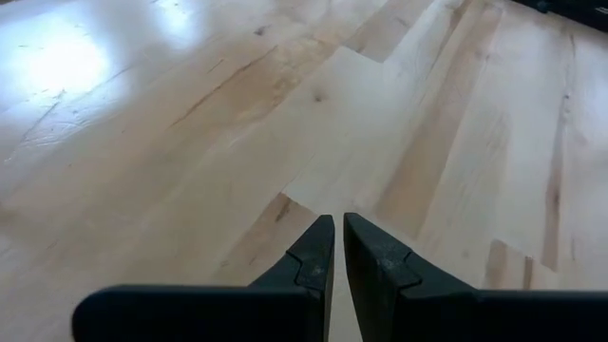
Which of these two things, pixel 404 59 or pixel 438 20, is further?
pixel 438 20

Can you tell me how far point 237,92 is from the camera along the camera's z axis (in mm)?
241

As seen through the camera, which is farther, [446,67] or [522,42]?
[522,42]

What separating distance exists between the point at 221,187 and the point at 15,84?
16.6cm

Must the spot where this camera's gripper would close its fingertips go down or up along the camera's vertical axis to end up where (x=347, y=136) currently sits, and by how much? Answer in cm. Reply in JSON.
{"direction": "up", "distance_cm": 4.7}

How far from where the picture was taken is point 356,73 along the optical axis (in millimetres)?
282

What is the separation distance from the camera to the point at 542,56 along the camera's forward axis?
368 mm

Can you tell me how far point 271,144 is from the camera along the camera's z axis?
21.6 cm

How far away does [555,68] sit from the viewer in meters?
0.356

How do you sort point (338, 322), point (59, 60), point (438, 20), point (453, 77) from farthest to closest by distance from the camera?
point (438, 20)
point (453, 77)
point (59, 60)
point (338, 322)

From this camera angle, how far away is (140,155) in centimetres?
19.4

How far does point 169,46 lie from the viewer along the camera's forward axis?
10.31 inches

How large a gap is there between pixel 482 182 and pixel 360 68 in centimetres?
14.5

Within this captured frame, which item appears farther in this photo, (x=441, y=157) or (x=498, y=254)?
(x=441, y=157)

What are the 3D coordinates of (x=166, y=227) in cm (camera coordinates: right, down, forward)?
(-7.7, 3.0, 17.0)

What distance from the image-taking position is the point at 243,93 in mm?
242

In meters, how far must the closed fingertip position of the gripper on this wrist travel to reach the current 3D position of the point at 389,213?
0.101

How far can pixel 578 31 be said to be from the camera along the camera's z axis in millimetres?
430

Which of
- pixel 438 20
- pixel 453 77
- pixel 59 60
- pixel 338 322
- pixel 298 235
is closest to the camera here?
pixel 338 322

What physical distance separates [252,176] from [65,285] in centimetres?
10.9

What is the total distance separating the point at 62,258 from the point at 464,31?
0.439 meters

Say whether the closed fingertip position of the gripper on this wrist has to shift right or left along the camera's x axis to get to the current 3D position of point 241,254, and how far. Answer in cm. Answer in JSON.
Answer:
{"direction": "left", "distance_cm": 4.5}

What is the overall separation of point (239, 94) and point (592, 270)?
0.897ft

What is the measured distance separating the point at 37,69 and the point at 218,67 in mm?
128

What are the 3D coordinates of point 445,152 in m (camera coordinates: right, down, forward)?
(0.109, -0.017, 0.241)

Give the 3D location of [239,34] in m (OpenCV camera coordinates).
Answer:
(-0.062, -0.131, 0.288)

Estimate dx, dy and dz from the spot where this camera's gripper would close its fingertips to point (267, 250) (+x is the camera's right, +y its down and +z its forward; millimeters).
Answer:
(-32, 23, 62)
